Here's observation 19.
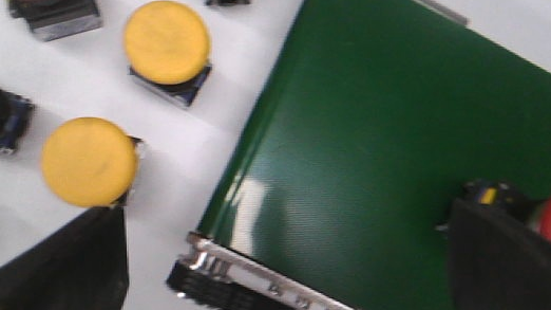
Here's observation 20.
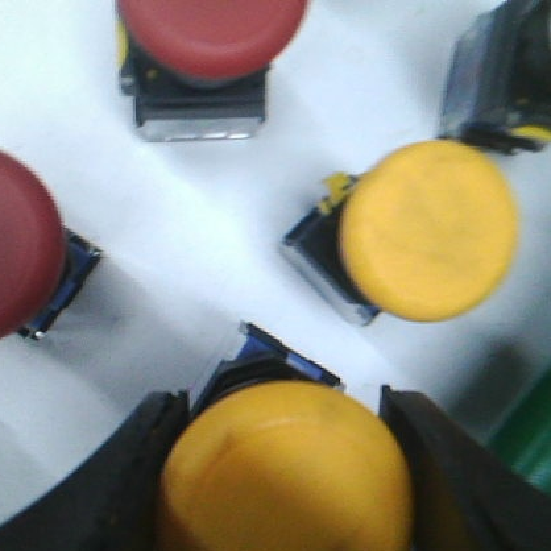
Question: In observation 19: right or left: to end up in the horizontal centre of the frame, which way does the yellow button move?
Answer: Right.

